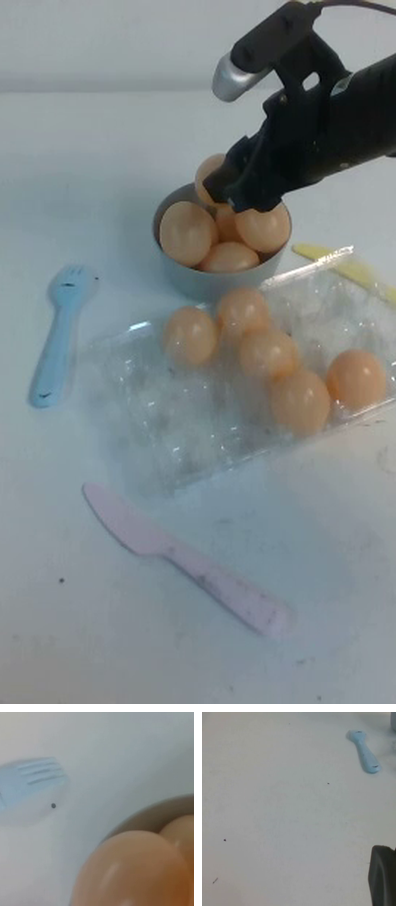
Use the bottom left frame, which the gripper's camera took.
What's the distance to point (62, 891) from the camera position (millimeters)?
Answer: 226 millimeters
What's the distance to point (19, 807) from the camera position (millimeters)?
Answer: 251 millimeters
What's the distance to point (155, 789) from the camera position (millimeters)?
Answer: 246 millimeters
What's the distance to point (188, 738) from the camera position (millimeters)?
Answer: 261 millimeters
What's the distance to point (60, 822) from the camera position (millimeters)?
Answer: 244 millimeters
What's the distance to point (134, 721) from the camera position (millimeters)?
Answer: 271 millimeters
